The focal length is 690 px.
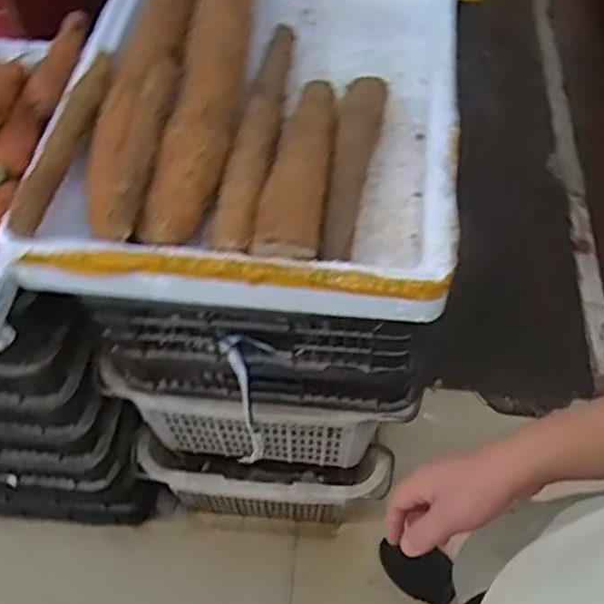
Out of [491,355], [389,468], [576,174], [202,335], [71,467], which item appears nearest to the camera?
[202,335]

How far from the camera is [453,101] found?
0.768 m

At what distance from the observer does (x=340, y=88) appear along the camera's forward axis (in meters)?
0.856

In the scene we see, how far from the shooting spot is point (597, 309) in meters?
1.638

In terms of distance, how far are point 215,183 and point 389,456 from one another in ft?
2.096

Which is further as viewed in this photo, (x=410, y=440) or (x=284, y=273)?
(x=410, y=440)

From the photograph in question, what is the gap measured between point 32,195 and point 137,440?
0.583 meters

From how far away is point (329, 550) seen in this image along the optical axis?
130.3cm

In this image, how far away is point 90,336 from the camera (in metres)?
0.864

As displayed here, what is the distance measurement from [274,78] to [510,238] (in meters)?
1.043

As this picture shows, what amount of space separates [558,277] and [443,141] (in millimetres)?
1048

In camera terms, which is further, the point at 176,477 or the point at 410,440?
the point at 410,440

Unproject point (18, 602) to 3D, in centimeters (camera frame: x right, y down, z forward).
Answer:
(-50.7, 53.8, 125.4)

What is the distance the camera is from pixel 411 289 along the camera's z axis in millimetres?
640

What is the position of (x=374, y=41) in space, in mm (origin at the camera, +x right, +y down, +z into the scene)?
(96, -346, 913)

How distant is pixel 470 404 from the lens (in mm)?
1499

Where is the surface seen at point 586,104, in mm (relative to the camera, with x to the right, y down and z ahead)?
(803, -557, 1930)

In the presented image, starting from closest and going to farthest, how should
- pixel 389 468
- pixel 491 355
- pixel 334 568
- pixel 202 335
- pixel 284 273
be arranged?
1. pixel 284 273
2. pixel 202 335
3. pixel 389 468
4. pixel 334 568
5. pixel 491 355

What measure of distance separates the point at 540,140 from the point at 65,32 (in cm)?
141.0

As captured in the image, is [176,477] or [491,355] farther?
[491,355]

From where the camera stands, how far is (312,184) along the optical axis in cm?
70.6

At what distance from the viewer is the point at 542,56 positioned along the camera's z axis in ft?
6.660

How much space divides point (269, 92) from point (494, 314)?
3.089ft
